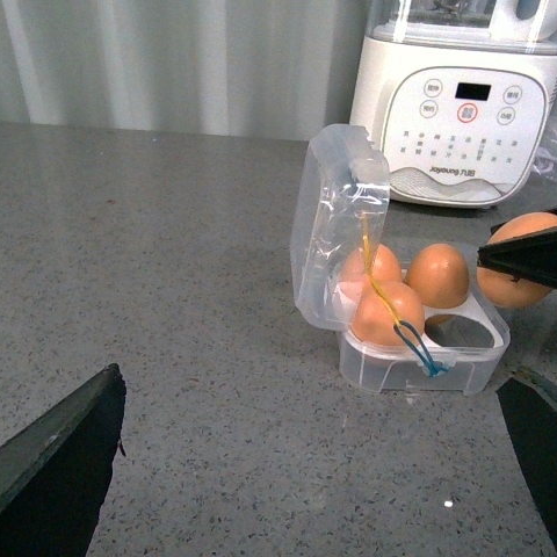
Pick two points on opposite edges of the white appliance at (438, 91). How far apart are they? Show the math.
Actual size ≈ 19.4 cm
Endpoints: (357, 78), (548, 110)
Size in the image = √((548 − 357)² + (110 − 78)²) = 194 px
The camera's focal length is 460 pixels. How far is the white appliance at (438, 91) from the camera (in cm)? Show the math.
Distance = focal length × actual size ÷ size in the image = 460 × 19.4 ÷ 194 = 46.0 cm
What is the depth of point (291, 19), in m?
0.665
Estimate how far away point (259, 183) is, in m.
0.570
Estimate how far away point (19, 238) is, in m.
0.420
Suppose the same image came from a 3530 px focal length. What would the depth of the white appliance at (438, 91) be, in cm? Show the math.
Distance = focal length × actual size ÷ size in the image = 3530 × 19.4 ÷ 194 = 353.0 cm
